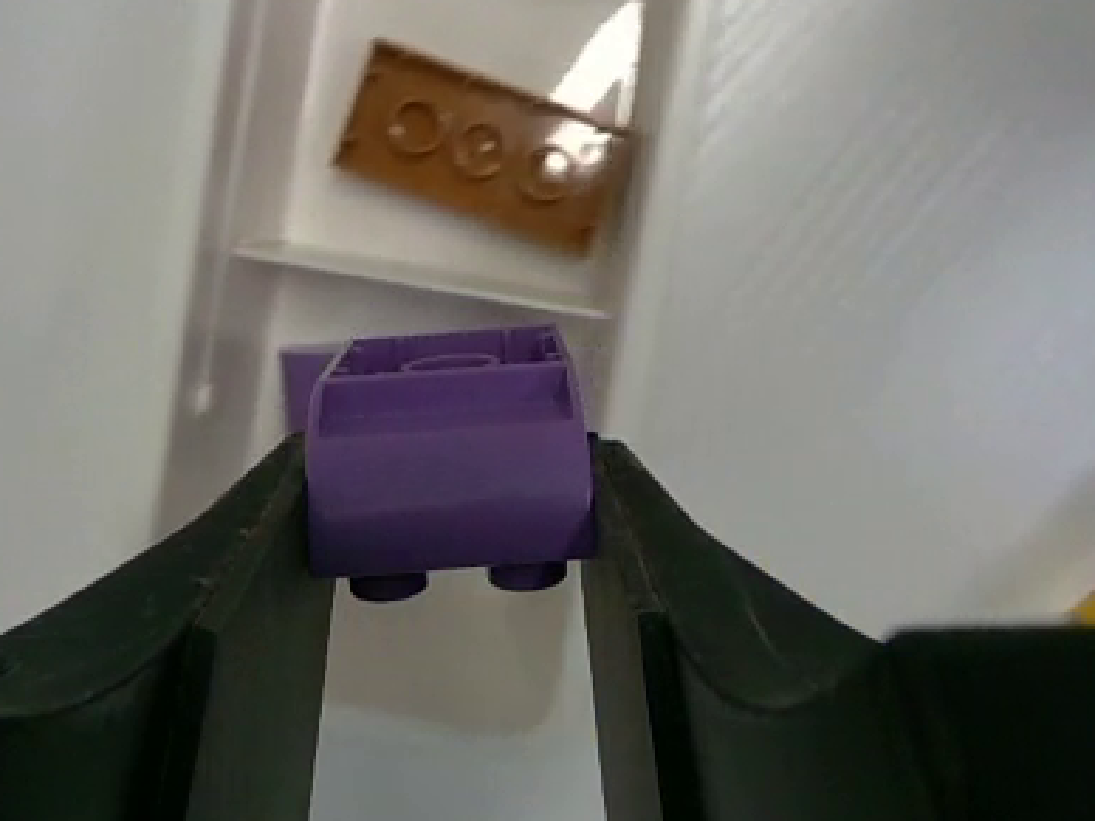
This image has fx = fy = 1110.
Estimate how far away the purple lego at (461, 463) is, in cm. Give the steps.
Real size ≈ 3.1 cm
Edges: (308, 473), (589, 455)
Apparent size = √((589 − 308)² + (473 − 455)²) = 282 px
Distance = focal length × real size ÷ apparent size = 1110 × 3.1 ÷ 282 = 12.2 cm
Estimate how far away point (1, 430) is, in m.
0.28
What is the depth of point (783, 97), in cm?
26.6
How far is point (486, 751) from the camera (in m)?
0.29
